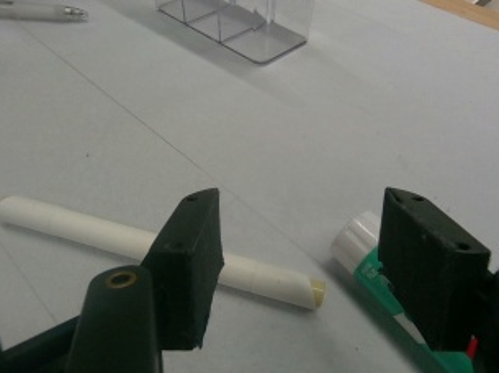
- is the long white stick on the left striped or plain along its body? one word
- plain
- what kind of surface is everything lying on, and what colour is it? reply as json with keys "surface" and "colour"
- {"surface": "tabletop", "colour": "light grey"}
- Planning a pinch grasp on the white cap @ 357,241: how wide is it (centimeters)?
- around 1.4 cm
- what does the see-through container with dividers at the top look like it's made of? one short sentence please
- it looks like it's made of clear plastic.
